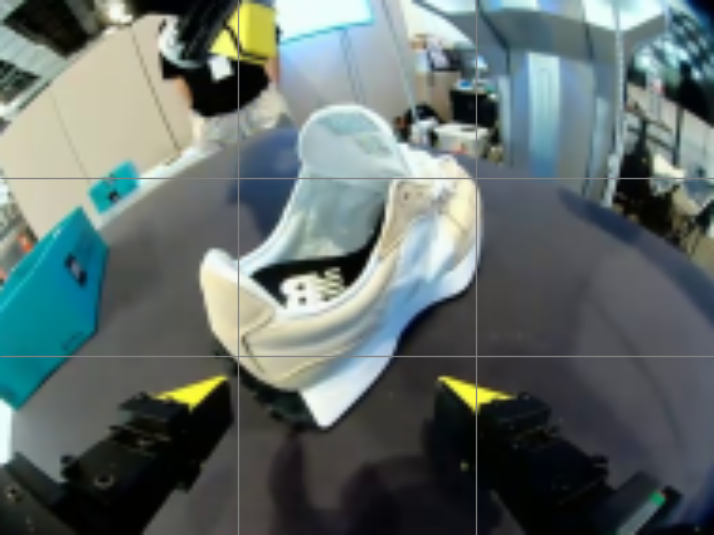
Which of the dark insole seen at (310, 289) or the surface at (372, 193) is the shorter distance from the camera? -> The dark insole seen at (310, 289).
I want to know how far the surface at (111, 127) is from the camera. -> 1309 mm.
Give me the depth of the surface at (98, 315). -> 311 mm.
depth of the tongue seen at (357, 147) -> 174 mm.
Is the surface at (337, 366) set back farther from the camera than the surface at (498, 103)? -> No.
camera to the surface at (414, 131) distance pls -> 2398 mm.
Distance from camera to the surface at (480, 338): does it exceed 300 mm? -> No.
